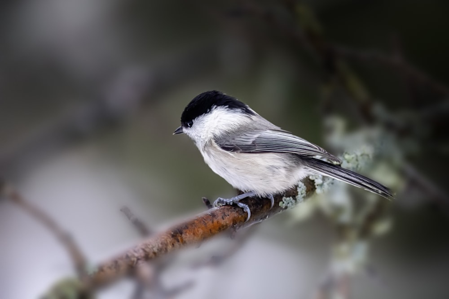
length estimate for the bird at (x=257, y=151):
4 inches
